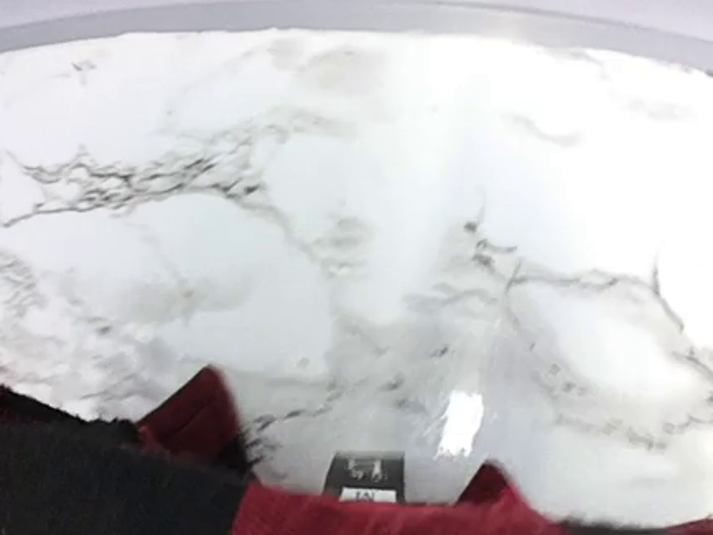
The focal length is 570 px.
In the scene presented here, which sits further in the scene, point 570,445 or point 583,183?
point 583,183

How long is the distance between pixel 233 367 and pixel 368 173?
6.7cm

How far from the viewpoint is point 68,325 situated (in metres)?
0.160

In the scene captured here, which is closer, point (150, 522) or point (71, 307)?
point (150, 522)

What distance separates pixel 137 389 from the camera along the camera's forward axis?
0.487 feet

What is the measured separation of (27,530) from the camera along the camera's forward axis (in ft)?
0.196

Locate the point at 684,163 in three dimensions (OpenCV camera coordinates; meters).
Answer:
(0.098, -0.031, 0.149)

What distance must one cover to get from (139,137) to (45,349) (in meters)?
0.079

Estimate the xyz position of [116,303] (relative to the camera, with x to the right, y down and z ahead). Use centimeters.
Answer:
(-7.2, 1.1, 16.0)

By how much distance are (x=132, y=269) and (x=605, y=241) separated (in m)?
0.137

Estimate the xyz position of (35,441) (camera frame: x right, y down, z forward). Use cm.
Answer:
(-4.2, 2.3, 6.4)

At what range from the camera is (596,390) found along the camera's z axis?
0.426ft

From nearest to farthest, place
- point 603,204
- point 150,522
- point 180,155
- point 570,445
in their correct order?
point 150,522
point 570,445
point 603,204
point 180,155

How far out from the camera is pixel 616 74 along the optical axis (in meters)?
0.164

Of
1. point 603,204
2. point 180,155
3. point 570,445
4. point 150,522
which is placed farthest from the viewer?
point 180,155

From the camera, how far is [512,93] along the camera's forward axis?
16.7cm

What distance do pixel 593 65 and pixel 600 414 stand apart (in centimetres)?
11.0

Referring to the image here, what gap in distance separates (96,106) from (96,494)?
0.175 m

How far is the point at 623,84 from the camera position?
16.2cm

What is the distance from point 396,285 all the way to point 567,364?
49 mm

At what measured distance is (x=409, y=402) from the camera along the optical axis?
13.6 cm

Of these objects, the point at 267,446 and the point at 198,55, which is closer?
the point at 267,446

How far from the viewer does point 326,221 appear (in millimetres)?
159
